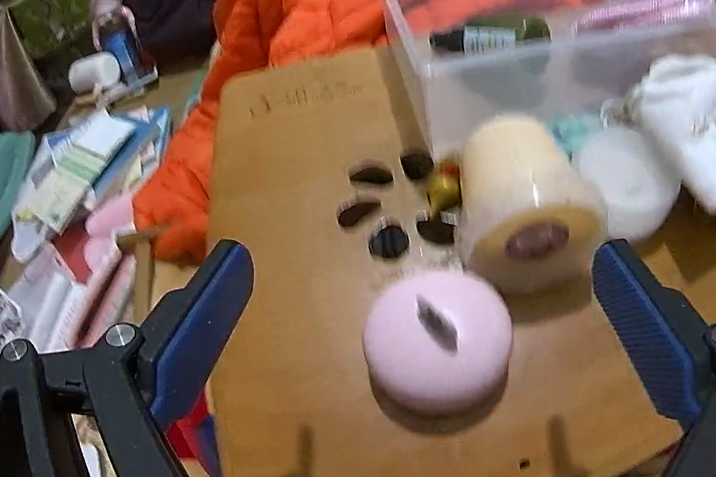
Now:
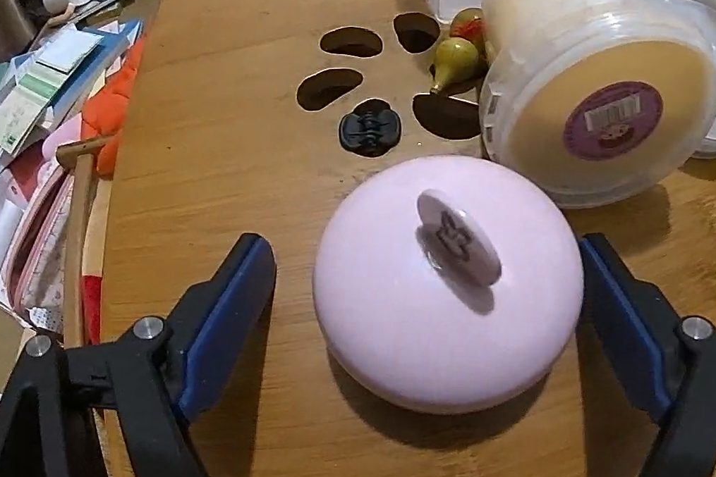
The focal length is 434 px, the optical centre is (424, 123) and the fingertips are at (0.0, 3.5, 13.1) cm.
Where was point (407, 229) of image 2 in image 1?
[411, 313]
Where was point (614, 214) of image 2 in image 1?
[550, 293]
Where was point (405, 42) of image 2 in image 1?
[409, 173]
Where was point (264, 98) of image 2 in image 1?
[311, 220]
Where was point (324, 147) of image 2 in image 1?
[358, 255]
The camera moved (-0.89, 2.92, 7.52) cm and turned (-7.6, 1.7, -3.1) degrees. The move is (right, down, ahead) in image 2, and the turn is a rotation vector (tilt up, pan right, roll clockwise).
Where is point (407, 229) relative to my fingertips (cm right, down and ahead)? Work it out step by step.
Same point in image 1: (411, 313)
Lens distortion: too large to triangulate
Depth by eye ~ 8.1 cm
Right of the camera = (x - centre x) * depth / focal length = (407 - 424) * 8.1 / 434 = -0.3 cm
Down from the camera = (y - centre y) * depth / focal length = (229 - 123) * 8.1 / 434 = 2.0 cm
From the fingertips = (right, down, depth) - fingertips = (-0.3, 2.0, 8.1) - (0.0, 3.5, 13.1) = (-0.3, -1.5, -5.0) cm
Between the fingers? no
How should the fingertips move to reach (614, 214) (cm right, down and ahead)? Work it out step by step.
Same point in image 1: (550, 293)
Lens distortion: significant, but it mostly cancels in the depth
Corrected for the turn = (550, 293) rotated by (7.6, -1.7, 3.1) degrees = (524, 234)
Parallax in x = 524 - 614 = -90 px
Pixels from centre = 524 - 424 = 100 px
Depth = (focal length * move right - pixels from centre * move ahead) / parallax = (434 * (-0.89) - 100 * 7.52) / (-90) = (-386.26 - 752) / (-90) = -1138.26 / (-90) = 12.6 cm
Right of the camera ~ 6.1 cm
Down from the camera ~ 2.9 cm
From the fingertips = (right, down, depth) - fingertips = (6.1, 2.9, 12.6) - (0.0, 3.5, 13.1) = (6.1, -0.6, -0.5) cm
Between the fingers? no
